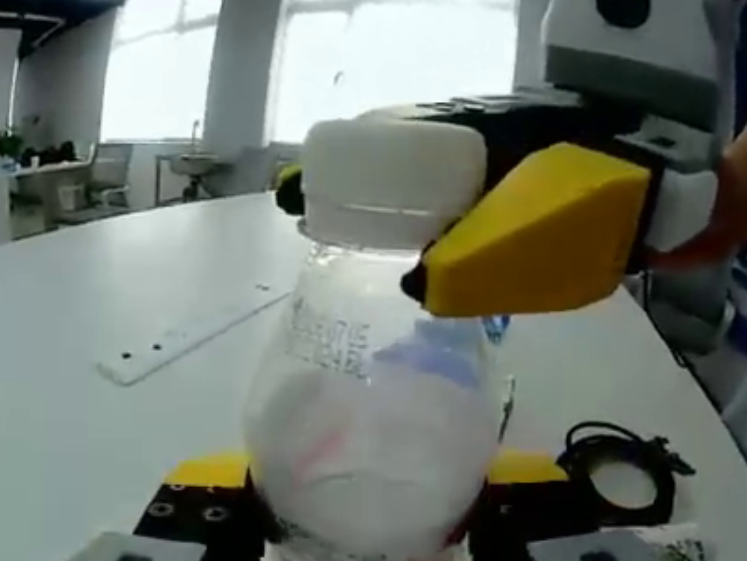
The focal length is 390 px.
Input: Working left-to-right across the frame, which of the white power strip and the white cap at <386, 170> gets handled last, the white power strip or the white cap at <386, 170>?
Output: The white cap
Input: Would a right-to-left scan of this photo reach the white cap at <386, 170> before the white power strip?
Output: Yes
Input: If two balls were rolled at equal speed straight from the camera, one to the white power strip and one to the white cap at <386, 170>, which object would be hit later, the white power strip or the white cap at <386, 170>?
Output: The white power strip
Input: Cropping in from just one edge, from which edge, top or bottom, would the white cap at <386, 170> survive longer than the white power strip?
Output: Bottom
